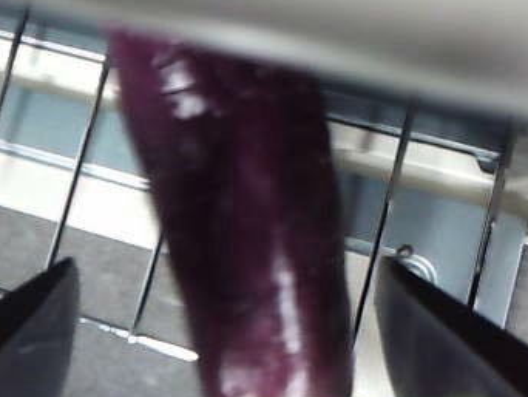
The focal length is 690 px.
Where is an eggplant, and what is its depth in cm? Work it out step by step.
Position in the image: (229, 132)
Opposite edges: (176, 280), (341, 234)
Span in pixels = √((341 - 176)² + (280 - 234)²) = 171 px
Physical span ≈ 3.0 cm
Distance = focal length × physical span / span in pixels = 690 × 3.0 / 171 = 12.1 cm
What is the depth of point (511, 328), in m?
0.215
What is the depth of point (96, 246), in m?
0.238
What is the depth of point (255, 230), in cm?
11.7
